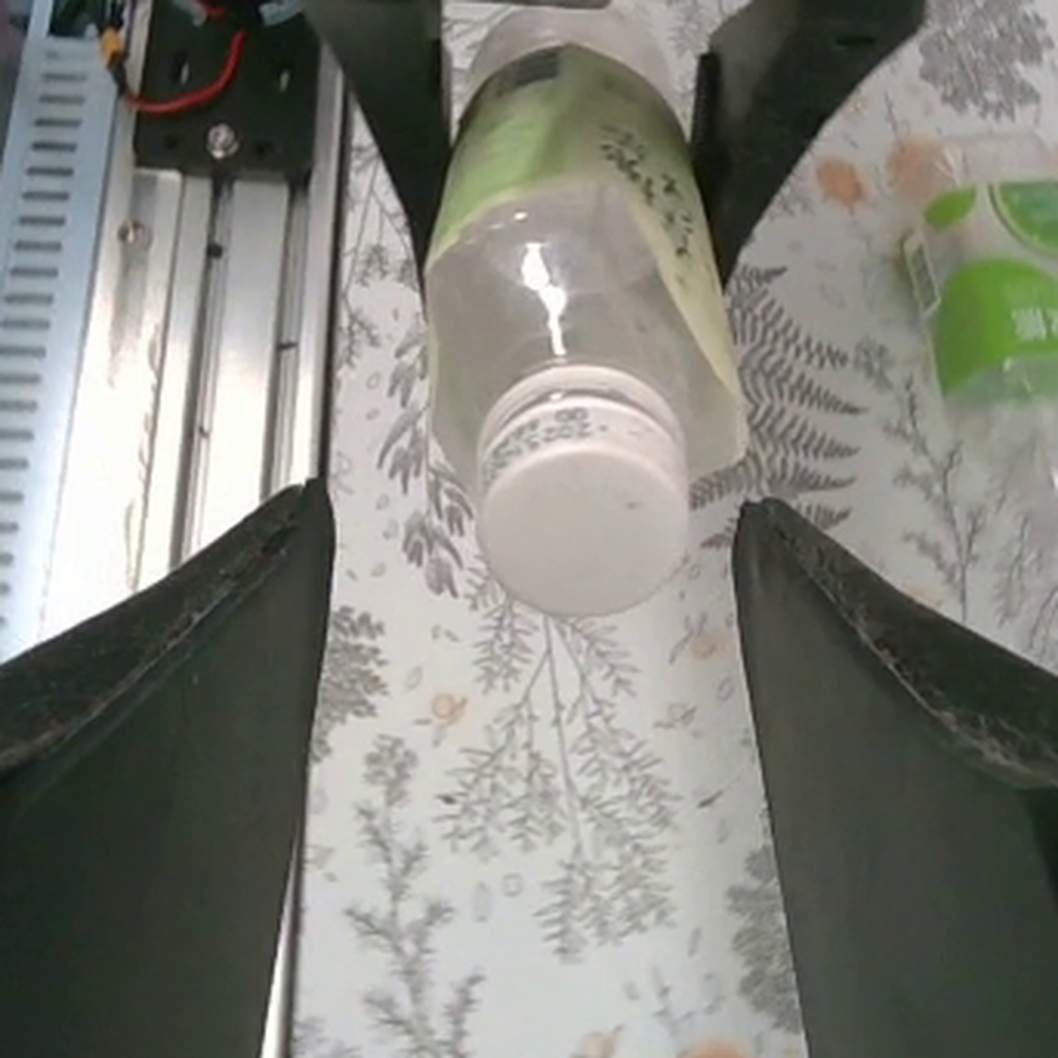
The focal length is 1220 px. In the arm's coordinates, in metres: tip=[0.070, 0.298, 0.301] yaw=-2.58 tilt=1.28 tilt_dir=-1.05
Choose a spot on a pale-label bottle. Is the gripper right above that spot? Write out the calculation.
Pale-label bottle: at (572, 263)
Going straight down, the gripper lands at: (513, 557)
Gap right in the image: about 0.009 m
Gap up in the image: about 0.050 m
Image right, in the arm's axes = (cos(yaw), sin(yaw)) = (cos(-2.58), sin(-2.58)) = (-0.846, -0.533)
Image up, in the arm's axes = (-sin(yaw), cos(yaw)) = (0.533, -0.846)
Move = gap right * image right + gap up * image up = 0.009 * (-0.846, -0.533) + 0.050 * (0.533, -0.846) = (0.019, -0.047) m
Target = tip + move = (0.070, 0.298) + (0.019, -0.047) = (0.089, 0.251) m
Distance to move = sqrt(0.019^2 + (-0.047)^2) = 0.051 m
Lined up (within 0.02 m)? 0.051 >= 0.02, so no
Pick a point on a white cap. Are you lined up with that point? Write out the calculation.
White cap: at (590, 516)
Going straight down, the gripper lands at: (513, 557)
Gap right in the image: about 0.009 m
Gap up in the image: about 0.005 m
Image right, in the arm's axes = (cos(yaw), sin(yaw)) = (cos(-2.58), sin(-2.58)) = (-0.846, -0.533)
Image up, in the arm's axes = (-sin(yaw), cos(yaw)) = (0.533, -0.846)
Move = gap right * image right + gap up * image up = 0.009 * (-0.846, -0.533) + 0.005 * (0.533, -0.846) = (-0.005, -0.009) m
Target = tip + move = (0.070, 0.298) + (-0.005, -0.009) = (0.065, 0.289) m
Distance to move = sqrt((-0.005)^2 + (-0.009)^2) = 0.010 m
Lined up (within 0.02 m)? 0.010 < 0.02, so yes
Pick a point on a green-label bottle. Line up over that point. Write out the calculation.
Green-label bottle: at (1010, 294)
Going straight down, the gripper lands at: (513, 557)
Gap right in the image: about 0.210 m
Gap up in the image: about 0.163 m
Image right, in the arm's axes = (cos(yaw), sin(yaw)) = (cos(-2.58), sin(-2.58)) = (-0.846, -0.533)
Image up, in the arm's axes = (-sin(yaw), cos(yaw)) = (0.533, -0.846)
Move = gap right * image right + gap up * image up = 0.210 * (-0.846, -0.533) + 0.163 * (0.533, -0.846) = (-0.091, -0.250) m
Target = tip + move = (0.070, 0.298) + (-0.091, -0.250) = (-0.021, 0.048) m
Distance to move = sqrt((-0.091)^2 + (-0.250)^2) = 0.266 m
Lined up to begin with (within 0.02 m)? 0.266 >= 0.02, so no
